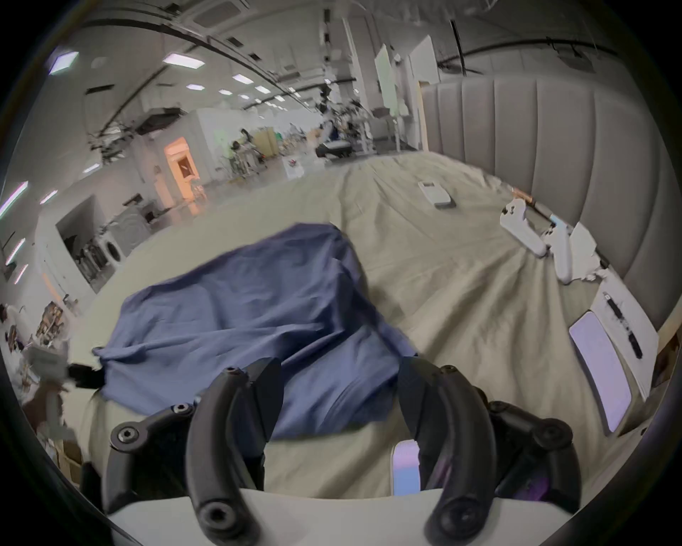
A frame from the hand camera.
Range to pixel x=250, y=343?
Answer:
Close to 8.4 in.
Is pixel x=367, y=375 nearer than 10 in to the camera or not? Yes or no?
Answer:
Yes
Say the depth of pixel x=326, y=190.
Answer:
About 23.0 in from the camera.
